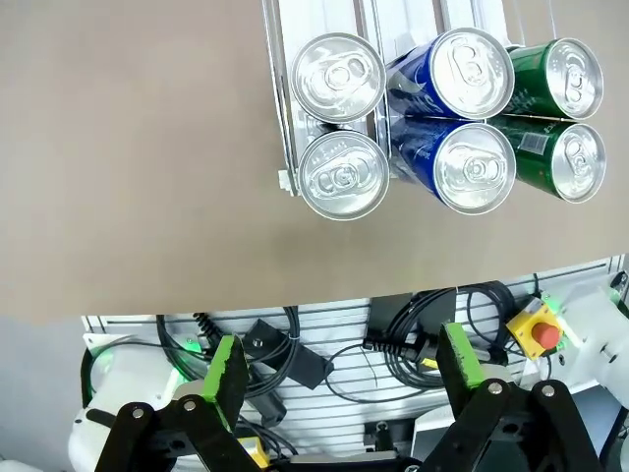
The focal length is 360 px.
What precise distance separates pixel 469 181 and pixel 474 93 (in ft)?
0.16

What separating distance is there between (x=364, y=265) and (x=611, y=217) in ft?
1.08

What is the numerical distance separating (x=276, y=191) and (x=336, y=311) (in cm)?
26.8

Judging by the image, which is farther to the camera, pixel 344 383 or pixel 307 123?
pixel 344 383

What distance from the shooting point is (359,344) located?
51.4cm

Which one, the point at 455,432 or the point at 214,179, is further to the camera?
the point at 214,179

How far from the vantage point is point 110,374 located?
0.48 metres

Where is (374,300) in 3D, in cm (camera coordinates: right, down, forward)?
(9.0, 8.9, 51.9)

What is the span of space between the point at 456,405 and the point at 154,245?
323 millimetres

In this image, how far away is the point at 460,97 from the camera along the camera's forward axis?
0.17 metres

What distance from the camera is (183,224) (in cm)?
33.5

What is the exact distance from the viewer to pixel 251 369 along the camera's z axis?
55.2 cm

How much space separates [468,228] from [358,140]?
0.20 meters

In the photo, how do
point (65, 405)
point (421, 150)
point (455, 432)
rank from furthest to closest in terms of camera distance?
1. point (65, 405)
2. point (421, 150)
3. point (455, 432)

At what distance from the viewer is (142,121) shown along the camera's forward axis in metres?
0.30

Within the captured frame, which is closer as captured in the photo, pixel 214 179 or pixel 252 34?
pixel 252 34

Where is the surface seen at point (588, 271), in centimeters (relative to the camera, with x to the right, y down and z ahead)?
(50.7, 5.8, 51.9)

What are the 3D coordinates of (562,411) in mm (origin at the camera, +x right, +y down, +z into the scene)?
(70, 48, 74)

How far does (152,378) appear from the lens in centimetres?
49.4

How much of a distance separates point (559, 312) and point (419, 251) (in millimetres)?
399

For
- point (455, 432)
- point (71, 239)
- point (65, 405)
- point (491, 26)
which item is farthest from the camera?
point (65, 405)

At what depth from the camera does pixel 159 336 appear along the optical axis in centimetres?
52.2

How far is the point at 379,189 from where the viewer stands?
19.9 centimetres
